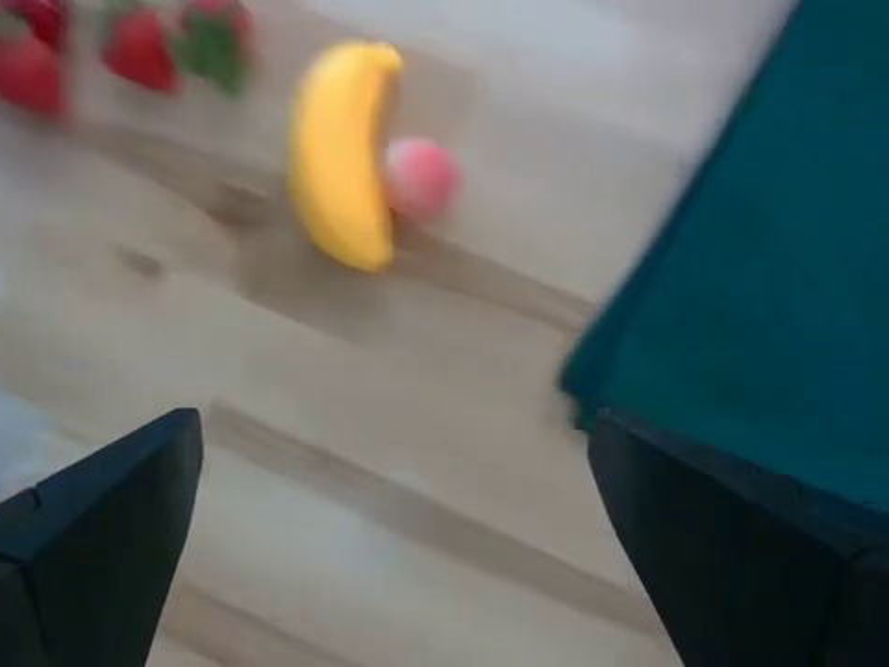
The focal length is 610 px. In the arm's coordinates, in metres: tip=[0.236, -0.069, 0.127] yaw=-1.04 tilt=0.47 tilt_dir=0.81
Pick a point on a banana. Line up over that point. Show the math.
Banana: pixel (343, 128)
Going straight down, the gripper lands at: (429, 407)
Error right in the picture ≈ -0.032 m
Error up in the picture ≈ 0.109 m
Picture right, in the arm's axes = (cos(yaw), sin(yaw)) = (cos(-1.04), sin(-1.04)) = (0.506, -0.862)
Picture up, in the arm's axes = (-sin(yaw), cos(yaw)) = (0.862, 0.506)
Move = error right × picture right + error up × picture up = -0.032 × (0.506, -0.862) + 0.109 × (0.862, 0.506) = (0.078, 0.083) m
Goal = tip + move = (0.236, -0.069) + (0.078, 0.083) = (0.314, 0.014) m
Length of the move = √(0.078² + 0.083²) = 0.114 m
Lined up before moving (within 0.02 m)? 0.114 ≥ 0.02, so no
